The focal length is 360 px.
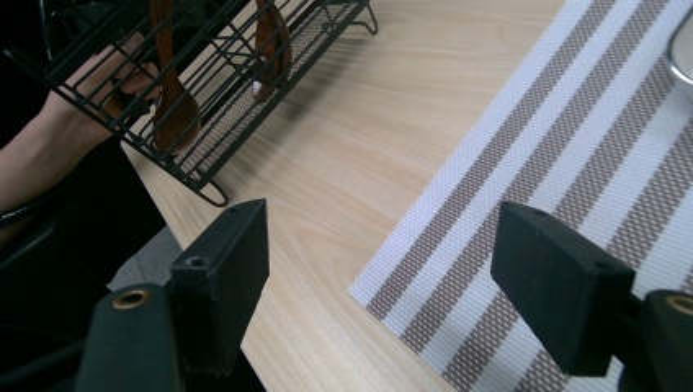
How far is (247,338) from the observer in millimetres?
194

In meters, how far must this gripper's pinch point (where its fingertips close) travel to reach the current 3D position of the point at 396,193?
0.09

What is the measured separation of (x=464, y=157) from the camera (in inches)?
7.35

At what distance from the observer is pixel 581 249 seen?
7.1 cm

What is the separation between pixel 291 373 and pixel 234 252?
0.12 m

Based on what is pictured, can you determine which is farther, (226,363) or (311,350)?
(311,350)

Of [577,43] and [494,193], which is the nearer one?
[494,193]

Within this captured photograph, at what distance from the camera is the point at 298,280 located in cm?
19.9

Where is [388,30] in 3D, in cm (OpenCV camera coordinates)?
(3.5, -13.8, 29.6)

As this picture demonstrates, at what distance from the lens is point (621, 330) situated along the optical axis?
64 mm

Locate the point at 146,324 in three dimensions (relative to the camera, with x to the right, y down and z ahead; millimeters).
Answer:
(-32, 20, 56)

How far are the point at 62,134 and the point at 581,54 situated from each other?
0.44 metres

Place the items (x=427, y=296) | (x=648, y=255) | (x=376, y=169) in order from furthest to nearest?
(x=376, y=169) > (x=427, y=296) > (x=648, y=255)

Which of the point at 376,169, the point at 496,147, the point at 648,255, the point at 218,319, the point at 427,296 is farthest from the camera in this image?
the point at 376,169

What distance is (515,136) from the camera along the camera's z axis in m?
0.18

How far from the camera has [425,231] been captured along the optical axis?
0.17 meters

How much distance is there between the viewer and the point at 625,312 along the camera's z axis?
66 millimetres

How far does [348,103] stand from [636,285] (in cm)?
20.2

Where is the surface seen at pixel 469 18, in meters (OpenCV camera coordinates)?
(0.087, -0.124, 0.248)

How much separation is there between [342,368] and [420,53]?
0.697ft

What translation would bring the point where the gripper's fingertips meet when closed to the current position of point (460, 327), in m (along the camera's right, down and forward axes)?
(0.037, 0.047, 0.031)

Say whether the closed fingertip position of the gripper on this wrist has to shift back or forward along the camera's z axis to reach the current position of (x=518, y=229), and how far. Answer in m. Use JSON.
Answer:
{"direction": "back", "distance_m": 0.025}

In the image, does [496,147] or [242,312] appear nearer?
[242,312]

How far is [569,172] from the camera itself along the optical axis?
0.15 m

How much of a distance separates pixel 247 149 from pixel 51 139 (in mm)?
211

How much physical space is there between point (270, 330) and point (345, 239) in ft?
0.21

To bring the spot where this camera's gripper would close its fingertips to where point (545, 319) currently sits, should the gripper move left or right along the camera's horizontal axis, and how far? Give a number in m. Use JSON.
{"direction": "right", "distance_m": 0.035}
